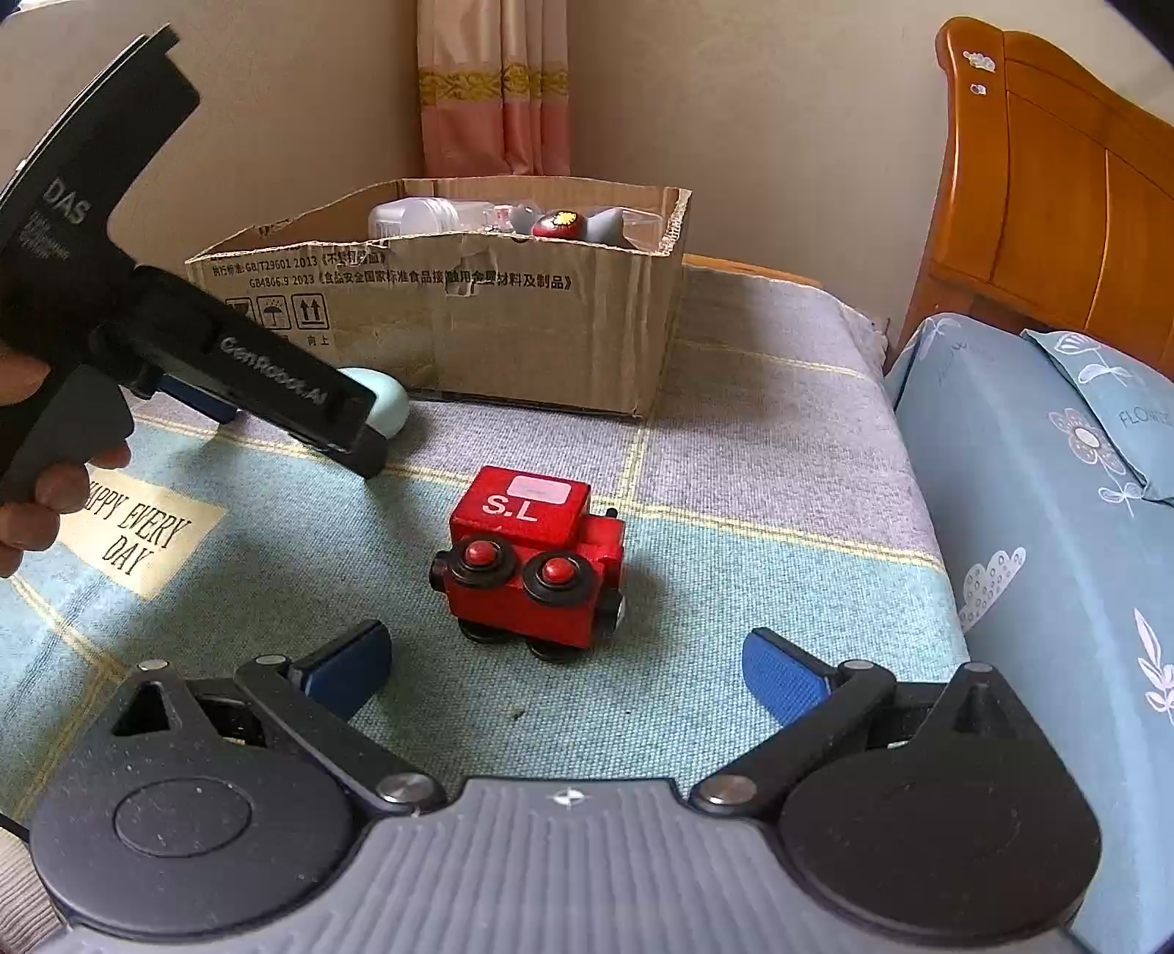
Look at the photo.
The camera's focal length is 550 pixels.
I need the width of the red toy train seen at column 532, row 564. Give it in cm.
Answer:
4.7 cm
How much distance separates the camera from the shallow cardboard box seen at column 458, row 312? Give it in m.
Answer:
0.219 m
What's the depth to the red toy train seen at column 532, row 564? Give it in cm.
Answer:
13.9 cm
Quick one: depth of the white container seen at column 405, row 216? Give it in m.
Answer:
0.317 m
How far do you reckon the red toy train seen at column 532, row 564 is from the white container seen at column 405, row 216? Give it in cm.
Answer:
28.9 cm
